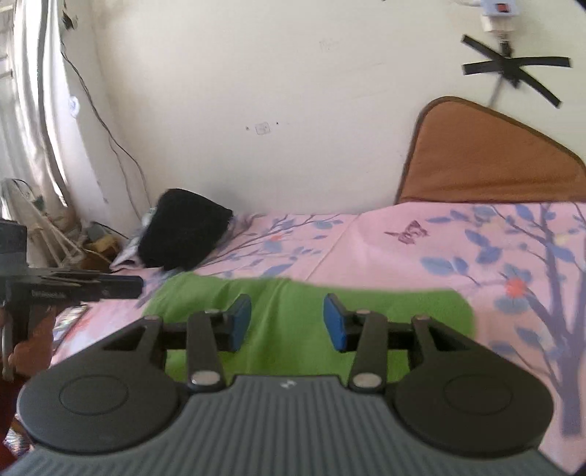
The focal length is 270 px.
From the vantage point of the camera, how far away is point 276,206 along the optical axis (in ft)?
2.08

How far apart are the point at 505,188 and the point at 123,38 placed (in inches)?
41.03

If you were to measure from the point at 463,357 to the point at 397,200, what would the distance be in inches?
18.16

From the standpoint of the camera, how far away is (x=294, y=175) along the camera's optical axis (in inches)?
22.45

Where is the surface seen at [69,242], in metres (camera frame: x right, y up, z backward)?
(-0.788, 0.008, -0.782)

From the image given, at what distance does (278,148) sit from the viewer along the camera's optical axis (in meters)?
0.55

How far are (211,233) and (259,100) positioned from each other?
297 mm

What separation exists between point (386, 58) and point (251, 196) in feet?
1.41

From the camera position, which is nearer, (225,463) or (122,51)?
(225,463)

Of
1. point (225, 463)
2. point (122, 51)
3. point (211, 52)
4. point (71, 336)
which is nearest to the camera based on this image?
point (225, 463)

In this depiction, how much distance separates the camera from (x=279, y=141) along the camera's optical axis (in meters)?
0.54

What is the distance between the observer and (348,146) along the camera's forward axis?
0.48 m

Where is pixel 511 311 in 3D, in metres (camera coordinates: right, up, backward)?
(0.218, -0.064, -0.197)

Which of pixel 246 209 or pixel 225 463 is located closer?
pixel 225 463

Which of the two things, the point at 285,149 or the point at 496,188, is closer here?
the point at 496,188

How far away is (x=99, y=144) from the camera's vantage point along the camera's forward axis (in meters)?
0.72

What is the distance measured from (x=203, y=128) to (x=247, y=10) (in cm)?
30.8

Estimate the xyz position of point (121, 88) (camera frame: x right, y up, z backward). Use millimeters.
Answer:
(-534, 507, -678)

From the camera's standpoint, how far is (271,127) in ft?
1.75

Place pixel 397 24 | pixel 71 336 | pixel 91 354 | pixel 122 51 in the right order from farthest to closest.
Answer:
pixel 122 51, pixel 71 336, pixel 397 24, pixel 91 354

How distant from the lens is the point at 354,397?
5.3 cm

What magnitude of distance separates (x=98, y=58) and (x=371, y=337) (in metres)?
1.11

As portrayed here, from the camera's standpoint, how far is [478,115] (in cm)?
32.2
